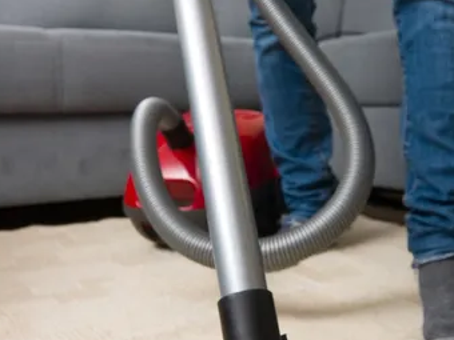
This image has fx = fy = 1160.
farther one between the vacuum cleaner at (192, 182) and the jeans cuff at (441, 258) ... The vacuum cleaner.
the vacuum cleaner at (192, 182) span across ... 0.28 metres.
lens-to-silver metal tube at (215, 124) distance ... 1.18 metres.
